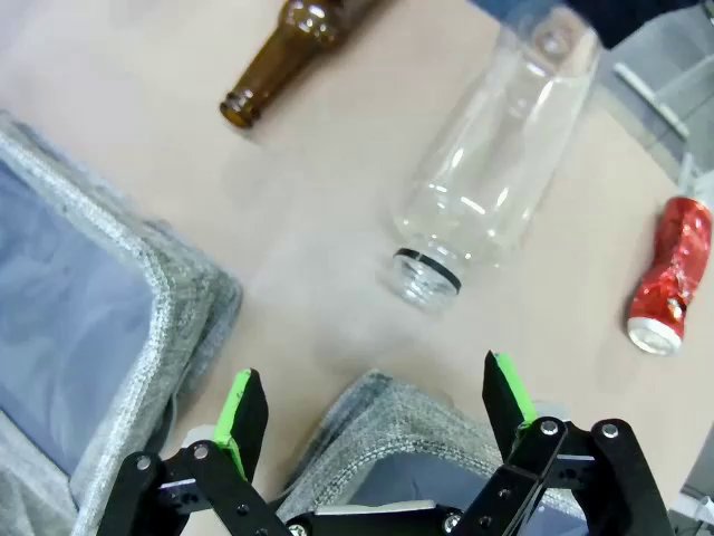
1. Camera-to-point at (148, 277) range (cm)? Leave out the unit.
13.6
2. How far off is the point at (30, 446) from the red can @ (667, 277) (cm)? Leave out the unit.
49.2
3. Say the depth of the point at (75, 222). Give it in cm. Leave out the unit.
22.2
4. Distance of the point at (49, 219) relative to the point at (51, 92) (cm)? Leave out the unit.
11.5
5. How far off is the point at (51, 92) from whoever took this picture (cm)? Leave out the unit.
24.0
